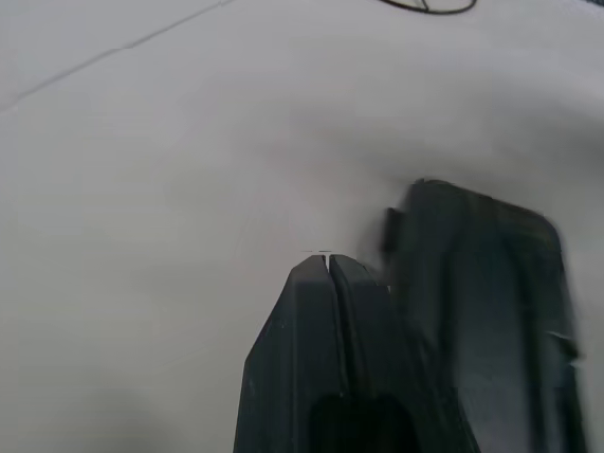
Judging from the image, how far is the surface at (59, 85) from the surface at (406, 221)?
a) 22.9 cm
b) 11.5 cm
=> a)
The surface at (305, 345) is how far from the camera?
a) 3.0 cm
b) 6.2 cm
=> b)
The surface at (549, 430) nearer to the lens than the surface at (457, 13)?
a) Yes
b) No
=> a)
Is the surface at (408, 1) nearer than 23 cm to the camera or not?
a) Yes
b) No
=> b)
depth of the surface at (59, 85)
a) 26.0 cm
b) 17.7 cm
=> a)
